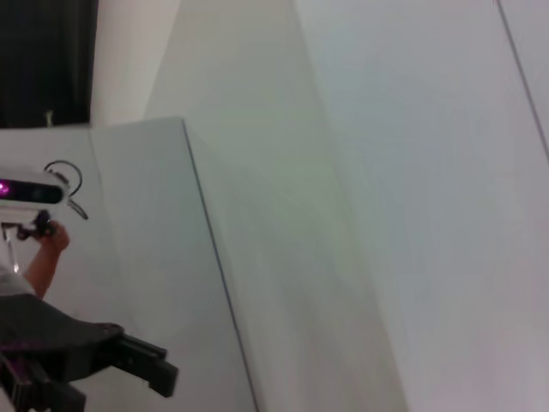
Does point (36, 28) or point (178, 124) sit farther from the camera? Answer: Point (36, 28).
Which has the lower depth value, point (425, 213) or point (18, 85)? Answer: Point (425, 213).
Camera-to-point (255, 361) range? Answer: Roughly 178cm.
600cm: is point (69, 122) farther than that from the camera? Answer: No.
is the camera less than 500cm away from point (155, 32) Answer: Yes.
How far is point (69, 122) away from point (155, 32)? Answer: Roughly 198cm.
